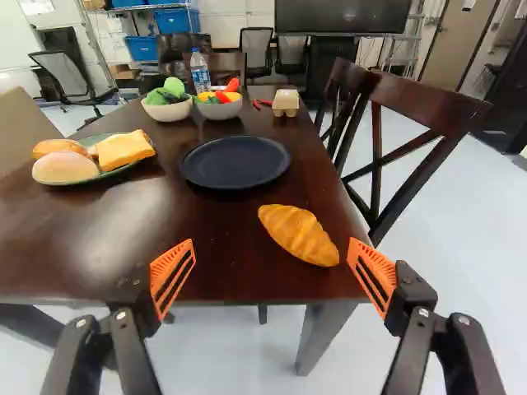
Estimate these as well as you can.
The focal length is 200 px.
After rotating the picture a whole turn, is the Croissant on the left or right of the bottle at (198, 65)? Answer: right
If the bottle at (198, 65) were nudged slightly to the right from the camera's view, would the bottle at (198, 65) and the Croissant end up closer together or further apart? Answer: closer together
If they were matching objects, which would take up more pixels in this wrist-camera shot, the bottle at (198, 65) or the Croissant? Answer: the Croissant
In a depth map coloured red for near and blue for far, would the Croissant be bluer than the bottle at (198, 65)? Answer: no
